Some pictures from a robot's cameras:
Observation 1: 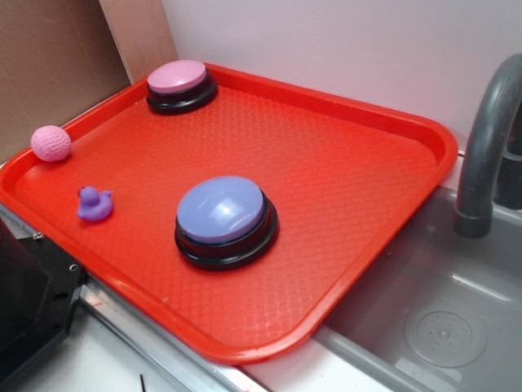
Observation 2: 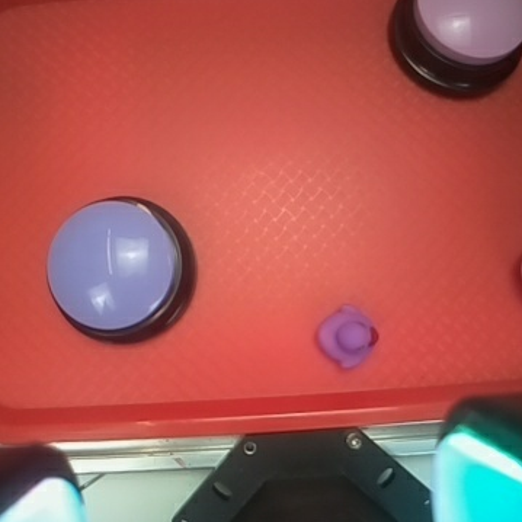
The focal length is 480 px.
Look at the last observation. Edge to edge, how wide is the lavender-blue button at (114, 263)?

Approx. 2.8 inches

